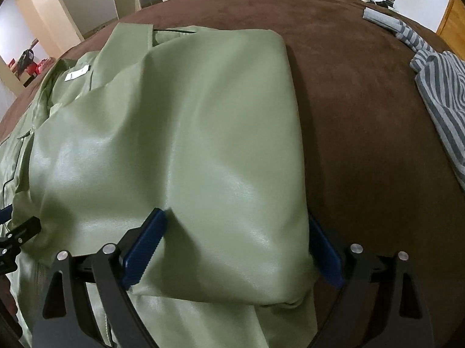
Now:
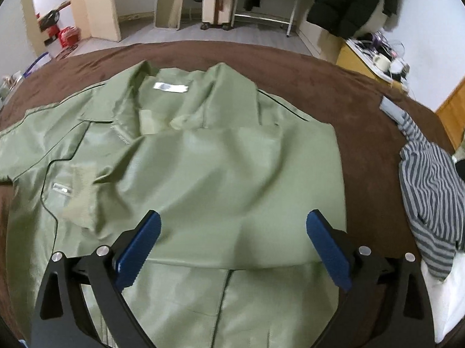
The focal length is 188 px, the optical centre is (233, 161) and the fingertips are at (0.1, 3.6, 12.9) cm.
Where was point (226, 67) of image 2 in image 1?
[122, 25]
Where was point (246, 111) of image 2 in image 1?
[135, 57]
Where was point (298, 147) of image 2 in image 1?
[195, 64]
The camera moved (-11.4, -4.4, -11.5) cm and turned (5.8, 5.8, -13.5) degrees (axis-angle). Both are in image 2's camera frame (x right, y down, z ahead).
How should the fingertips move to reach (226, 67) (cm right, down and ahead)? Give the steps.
Same point in image 1: (122, 25)
Lens distortion: too large to triangulate
Depth ≈ 29.6 cm
Right of the camera ≈ -1.2 cm
Down from the camera ≈ -16.2 cm
From the fingertips = (right, down, depth) - fingertips = (-1.2, -16.2, 29.6) - (0.1, 3.6, 12.9) = (-1.3, -19.8, 16.7) cm
Would the fingertips close on that exact spot? no
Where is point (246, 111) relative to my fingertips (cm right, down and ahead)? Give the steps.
Same point in image 1: (135, 57)
Lens distortion: too large to triangulate
Depth ≈ 28.0 cm
Right of the camera ≈ 2.0 cm
Down from the camera ≈ -7.7 cm
From the fingertips = (right, down, depth) - fingertips = (2.0, -7.7, 28.0) - (0.1, 3.6, 12.9) = (1.9, -11.3, 15.1) cm
Would the fingertips close on that exact spot? no
